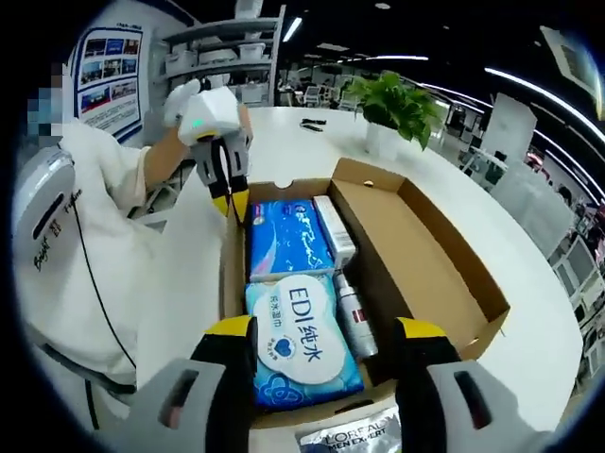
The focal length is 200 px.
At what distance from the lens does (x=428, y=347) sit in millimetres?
67

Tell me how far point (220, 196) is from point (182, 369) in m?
0.230

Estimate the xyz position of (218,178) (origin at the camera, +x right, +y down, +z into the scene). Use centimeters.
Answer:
(-12.9, -6.6, 22.9)

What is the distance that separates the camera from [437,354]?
6.1cm

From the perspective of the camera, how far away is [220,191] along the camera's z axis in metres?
0.236

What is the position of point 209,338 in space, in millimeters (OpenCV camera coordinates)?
(-51, 51, 72)

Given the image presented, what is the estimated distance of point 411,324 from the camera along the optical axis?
0.089 meters

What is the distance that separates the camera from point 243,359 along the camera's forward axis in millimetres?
62

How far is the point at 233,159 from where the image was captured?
0.707 feet

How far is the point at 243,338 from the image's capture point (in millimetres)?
76

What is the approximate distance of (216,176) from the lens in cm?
22.6

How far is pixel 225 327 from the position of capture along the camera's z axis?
8.2 cm

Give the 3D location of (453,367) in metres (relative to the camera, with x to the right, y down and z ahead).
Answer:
(0.051, 0.052, 0.048)
